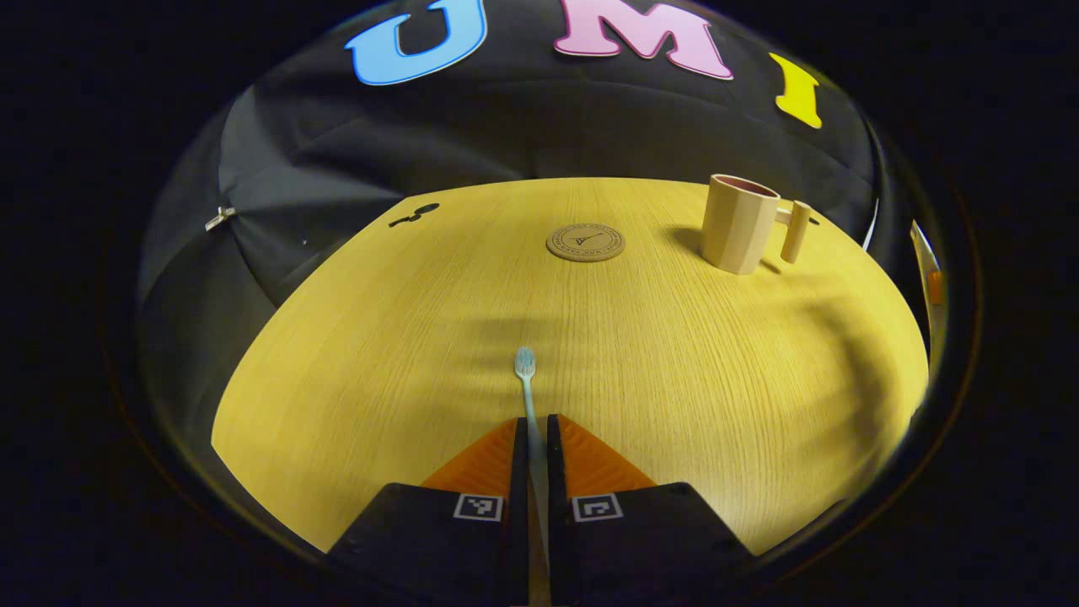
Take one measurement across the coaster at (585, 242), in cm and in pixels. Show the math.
Actual size ≈ 8.9 cm
Edge pixels: (545, 243), (624, 243)
Size in pixels = 624 - 545 = 79 px
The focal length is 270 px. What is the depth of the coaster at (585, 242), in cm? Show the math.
Depth = focal length * actual size / size in pixels = 270 * 8.9 / 79 = 30.4 cm
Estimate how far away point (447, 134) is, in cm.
41.7
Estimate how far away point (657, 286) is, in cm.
22.9
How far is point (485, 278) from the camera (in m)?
0.268
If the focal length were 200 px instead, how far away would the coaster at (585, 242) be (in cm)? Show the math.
Depth = focal length * actual size / size in pixels = 200 * 8.9 / 79 = 22.5 cm
